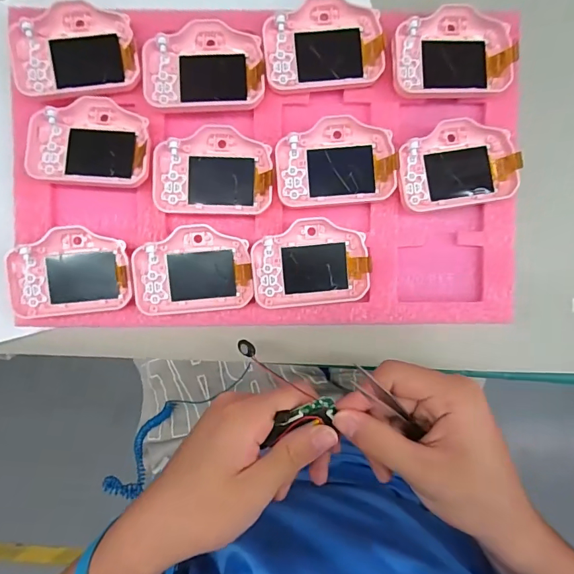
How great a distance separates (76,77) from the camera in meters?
0.304

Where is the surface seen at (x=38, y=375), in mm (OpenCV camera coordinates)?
(-745, 264, 1263)

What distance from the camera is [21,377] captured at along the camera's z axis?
4.057ft

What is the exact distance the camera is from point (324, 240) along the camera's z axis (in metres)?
0.312

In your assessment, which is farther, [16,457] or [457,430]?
[16,457]

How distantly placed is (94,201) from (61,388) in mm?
1207

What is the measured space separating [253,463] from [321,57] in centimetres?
28.1

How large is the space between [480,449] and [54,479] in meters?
1.483

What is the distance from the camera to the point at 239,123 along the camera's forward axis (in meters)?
0.313

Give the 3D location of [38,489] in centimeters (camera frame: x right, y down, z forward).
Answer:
(-78.1, 63.7, 132.8)

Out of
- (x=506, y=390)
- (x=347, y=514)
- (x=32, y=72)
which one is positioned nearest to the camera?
(x=32, y=72)

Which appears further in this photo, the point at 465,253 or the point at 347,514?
the point at 347,514

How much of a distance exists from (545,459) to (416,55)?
1.138 meters

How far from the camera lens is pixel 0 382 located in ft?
3.965

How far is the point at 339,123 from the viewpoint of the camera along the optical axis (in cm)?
30.4

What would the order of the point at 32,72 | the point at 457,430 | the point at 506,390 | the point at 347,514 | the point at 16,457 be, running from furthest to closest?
the point at 16,457 → the point at 506,390 → the point at 347,514 → the point at 32,72 → the point at 457,430

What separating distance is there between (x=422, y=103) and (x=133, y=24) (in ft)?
0.710

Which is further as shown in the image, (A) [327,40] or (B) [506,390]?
(B) [506,390]

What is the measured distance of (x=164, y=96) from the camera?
0.302m

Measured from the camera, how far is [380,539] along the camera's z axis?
0.321 metres

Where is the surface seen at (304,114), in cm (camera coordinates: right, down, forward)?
(1.3, -12.9, 31.5)

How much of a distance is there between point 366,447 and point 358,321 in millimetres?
93

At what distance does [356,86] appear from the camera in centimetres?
30.9
